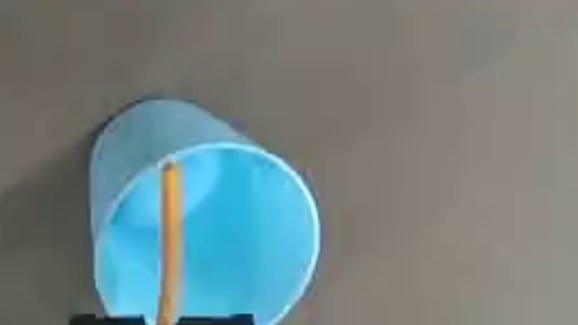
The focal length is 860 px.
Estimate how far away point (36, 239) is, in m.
0.351
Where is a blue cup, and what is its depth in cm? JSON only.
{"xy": [247, 205], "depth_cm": 33.4}
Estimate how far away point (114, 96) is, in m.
0.341
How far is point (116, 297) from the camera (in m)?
0.303
